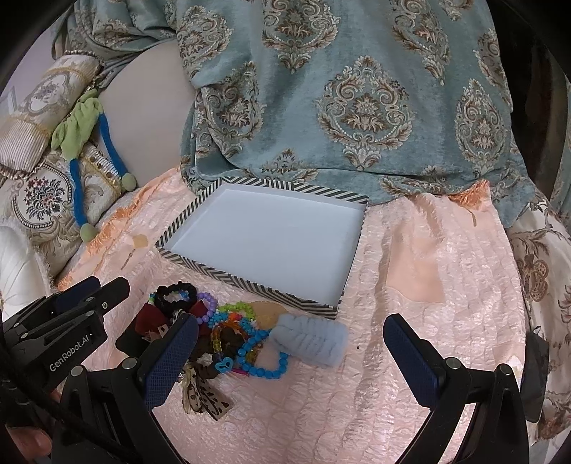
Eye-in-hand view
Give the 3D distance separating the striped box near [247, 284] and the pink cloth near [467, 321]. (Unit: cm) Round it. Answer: 31 cm
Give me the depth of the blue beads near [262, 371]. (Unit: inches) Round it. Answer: 9 in
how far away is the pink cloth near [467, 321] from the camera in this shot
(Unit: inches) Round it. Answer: 9 in
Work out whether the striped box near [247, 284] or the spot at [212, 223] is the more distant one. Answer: The spot at [212, 223]
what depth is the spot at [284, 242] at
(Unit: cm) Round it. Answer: 36 cm
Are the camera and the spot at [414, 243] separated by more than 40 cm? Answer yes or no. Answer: No
